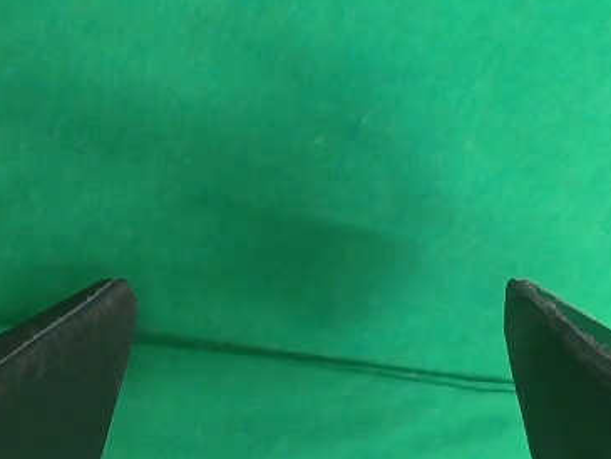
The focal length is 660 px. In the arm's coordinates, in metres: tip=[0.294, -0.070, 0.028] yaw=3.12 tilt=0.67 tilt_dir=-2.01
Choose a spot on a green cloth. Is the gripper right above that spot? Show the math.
Green cloth: pixel (317, 59)
Where the gripper would land: (296, 266)
Error right in the picture ≈ 0.005 m
Error up in the picture ≈ 0.052 m
Picture right, in the arm's axes = (cos(yaw), sin(yaw)) = (cos(3.12), sin(3.12)) = (-1.000, 0.022)
Picture up, in the arm's axes = (-sin(yaw), cos(yaw)) = (-0.022, -1.000)
Move = error right × picture right + error up × picture up = 0.005 × (-1.000, 0.022) + 0.052 × (-0.022, -1.000) = (-0.006, -0.052) m
Goal = tip + move = (0.294, -0.070) + (-0.006, -0.052) = (0.288, -0.122) m
Distance to move = √((-0.006)² + (-0.052)²) = 0.052 m
Lined up (within 0.02 m)? 0.052 ≥ 0.02, so no
